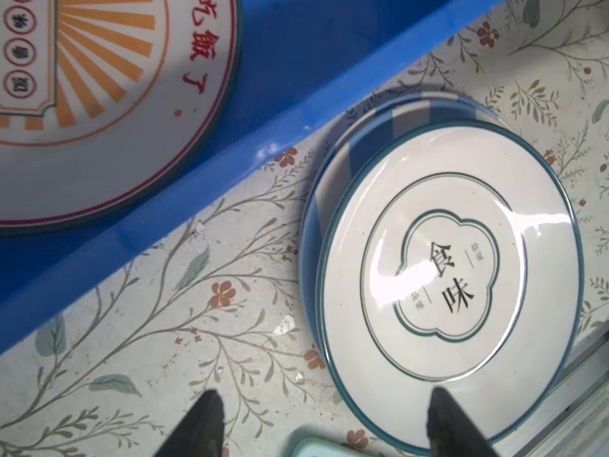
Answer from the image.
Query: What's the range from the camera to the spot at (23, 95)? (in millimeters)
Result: 172 millimeters
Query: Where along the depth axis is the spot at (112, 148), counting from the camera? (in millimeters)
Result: 181 millimeters
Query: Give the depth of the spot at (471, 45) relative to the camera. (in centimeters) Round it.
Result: 26 centimeters
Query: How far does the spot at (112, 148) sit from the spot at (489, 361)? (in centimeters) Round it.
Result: 27 centimeters
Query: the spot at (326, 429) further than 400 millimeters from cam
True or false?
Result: False
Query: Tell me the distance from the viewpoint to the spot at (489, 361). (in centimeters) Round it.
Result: 27 centimeters
